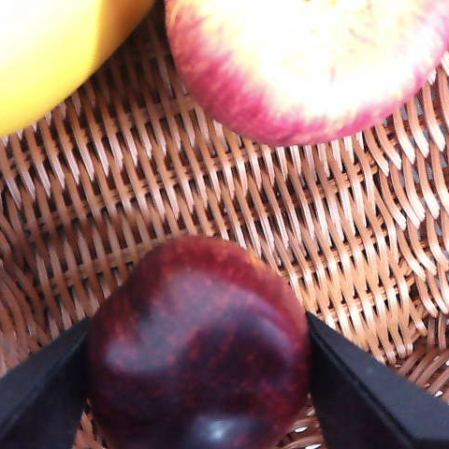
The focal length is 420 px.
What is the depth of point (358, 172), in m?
0.162
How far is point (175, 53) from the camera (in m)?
0.104
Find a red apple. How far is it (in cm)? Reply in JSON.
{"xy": [291, 72], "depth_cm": 9.2}
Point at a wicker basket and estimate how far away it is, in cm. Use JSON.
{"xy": [19, 229], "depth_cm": 15.0}
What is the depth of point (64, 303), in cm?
15.3
